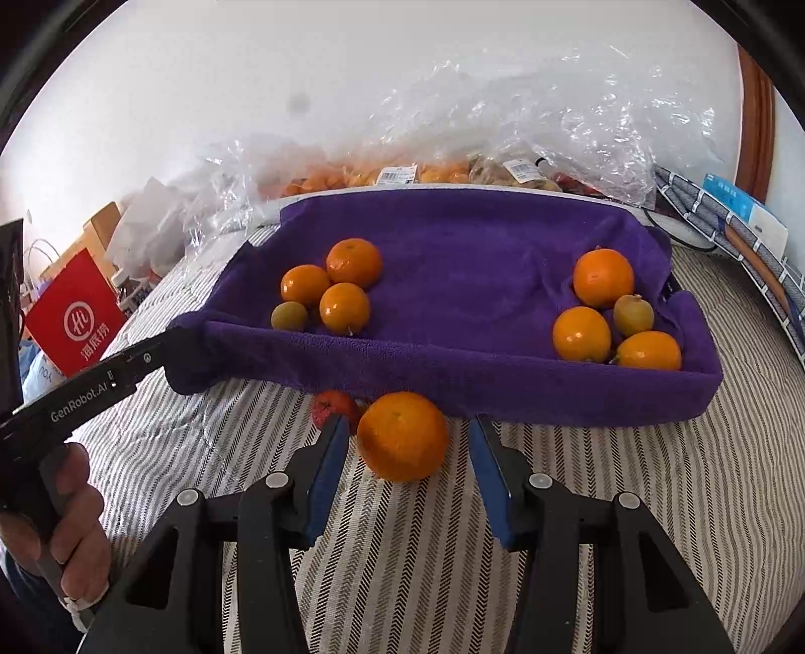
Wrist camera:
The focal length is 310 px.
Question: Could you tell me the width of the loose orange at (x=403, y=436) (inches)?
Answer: 1.5in

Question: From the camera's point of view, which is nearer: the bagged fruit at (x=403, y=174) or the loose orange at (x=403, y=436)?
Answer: the loose orange

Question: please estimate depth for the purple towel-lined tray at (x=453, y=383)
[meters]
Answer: 0.136m

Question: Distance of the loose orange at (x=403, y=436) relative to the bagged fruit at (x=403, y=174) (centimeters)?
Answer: 33.6cm

